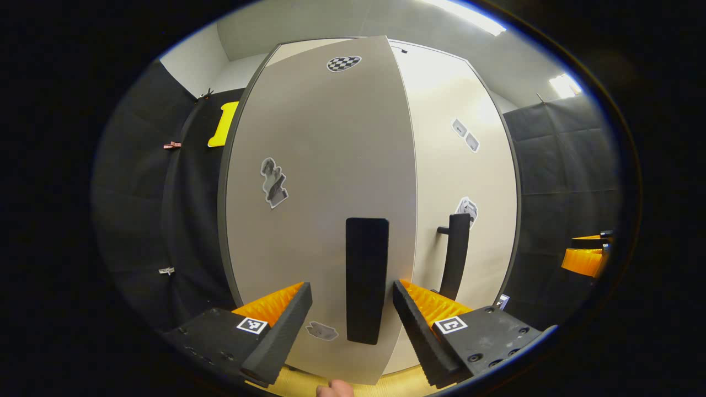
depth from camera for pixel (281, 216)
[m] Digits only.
0.186
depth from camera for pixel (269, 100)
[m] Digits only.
0.203
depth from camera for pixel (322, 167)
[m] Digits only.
0.175
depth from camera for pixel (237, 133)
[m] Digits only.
0.212
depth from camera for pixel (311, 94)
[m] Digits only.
0.184
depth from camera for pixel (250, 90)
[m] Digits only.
0.218
